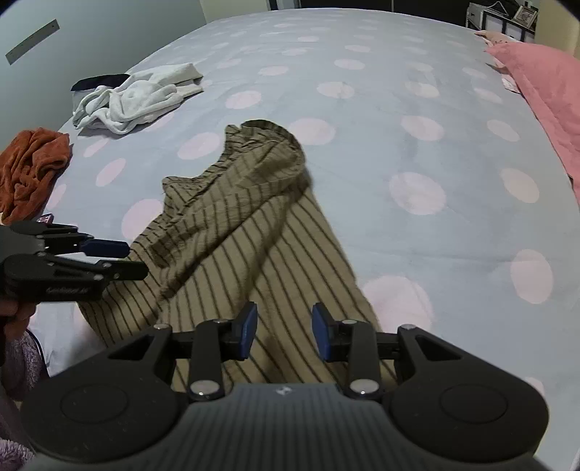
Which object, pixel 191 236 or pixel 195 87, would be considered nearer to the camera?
pixel 191 236

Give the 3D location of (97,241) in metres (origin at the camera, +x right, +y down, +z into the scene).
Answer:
(-0.188, -0.002, 0.220)

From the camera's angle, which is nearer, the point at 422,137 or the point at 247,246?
the point at 247,246

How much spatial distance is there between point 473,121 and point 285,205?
1.263 ft

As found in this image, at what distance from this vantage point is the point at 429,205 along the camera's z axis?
0.915ft

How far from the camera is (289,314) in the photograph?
21.4cm

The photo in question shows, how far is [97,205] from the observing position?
1.219 feet

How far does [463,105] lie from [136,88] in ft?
2.295

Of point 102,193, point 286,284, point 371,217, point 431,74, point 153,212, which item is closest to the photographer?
point 286,284

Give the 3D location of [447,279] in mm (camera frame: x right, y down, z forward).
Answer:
(156, 34, 232)

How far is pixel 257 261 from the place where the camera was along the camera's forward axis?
0.762ft

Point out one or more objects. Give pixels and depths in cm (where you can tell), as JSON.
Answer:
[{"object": "crumpled rust-orange towel", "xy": [31, 165]}, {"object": "white rumpled garment", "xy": [141, 96], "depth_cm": 47.0}]

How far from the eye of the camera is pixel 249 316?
0.112 metres

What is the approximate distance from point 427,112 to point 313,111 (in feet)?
0.649

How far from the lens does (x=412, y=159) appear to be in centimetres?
32.2

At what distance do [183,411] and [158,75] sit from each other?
67.0 cm

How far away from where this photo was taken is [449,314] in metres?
0.214

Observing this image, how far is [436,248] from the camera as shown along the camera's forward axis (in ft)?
0.821
